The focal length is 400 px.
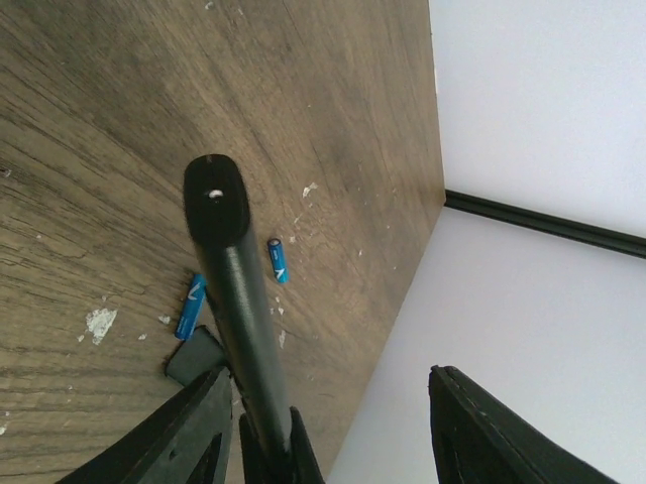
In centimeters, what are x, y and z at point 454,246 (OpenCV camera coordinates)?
(27.4, 0.2, 85.0)

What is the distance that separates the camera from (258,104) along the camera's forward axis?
0.854ft

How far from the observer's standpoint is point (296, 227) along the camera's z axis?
1.138 feet

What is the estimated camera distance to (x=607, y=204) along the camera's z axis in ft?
2.28

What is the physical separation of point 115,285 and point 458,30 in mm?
522

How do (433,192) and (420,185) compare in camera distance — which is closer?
(420,185)

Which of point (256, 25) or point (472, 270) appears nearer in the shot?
point (256, 25)

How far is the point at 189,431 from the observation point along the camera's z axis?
70 mm

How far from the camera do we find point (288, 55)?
0.886 ft

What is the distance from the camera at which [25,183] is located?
15.6cm

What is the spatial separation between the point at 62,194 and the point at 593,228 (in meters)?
0.87

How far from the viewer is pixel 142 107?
0.621 ft

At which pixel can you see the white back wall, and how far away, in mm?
(545, 100), 556 mm

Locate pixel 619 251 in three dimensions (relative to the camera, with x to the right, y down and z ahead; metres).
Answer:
(0.561, 0.012, 0.751)

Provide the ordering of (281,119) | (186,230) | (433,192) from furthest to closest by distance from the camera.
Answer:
(433,192), (281,119), (186,230)

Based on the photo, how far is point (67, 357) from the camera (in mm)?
194

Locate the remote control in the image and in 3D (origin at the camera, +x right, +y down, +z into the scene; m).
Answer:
[234,282], at (-0.017, 0.007, 0.074)

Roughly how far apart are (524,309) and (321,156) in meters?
0.60

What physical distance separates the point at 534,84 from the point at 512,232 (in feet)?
1.20
